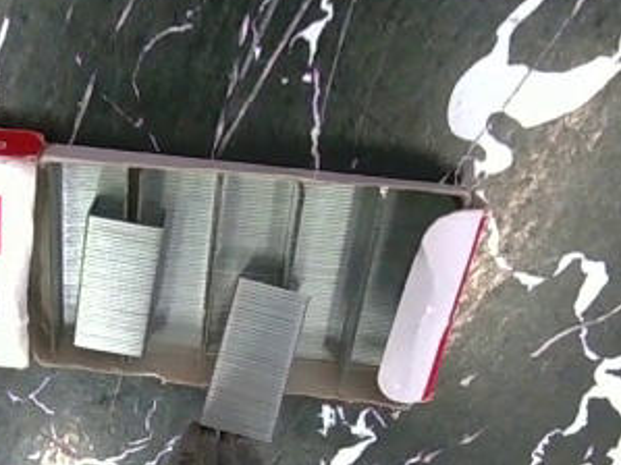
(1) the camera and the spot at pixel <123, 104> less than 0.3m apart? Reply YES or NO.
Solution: YES
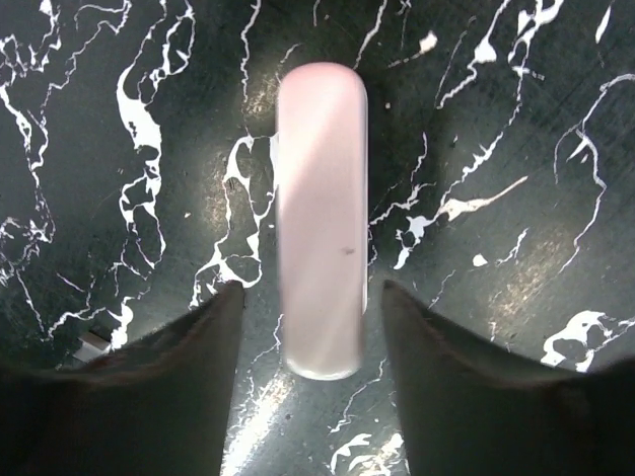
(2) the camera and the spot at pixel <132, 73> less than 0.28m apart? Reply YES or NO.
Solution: YES
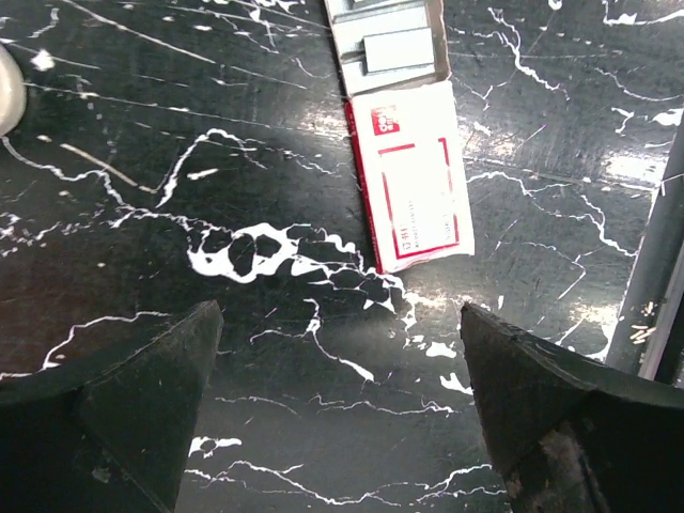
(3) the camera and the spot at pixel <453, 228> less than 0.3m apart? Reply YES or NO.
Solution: YES
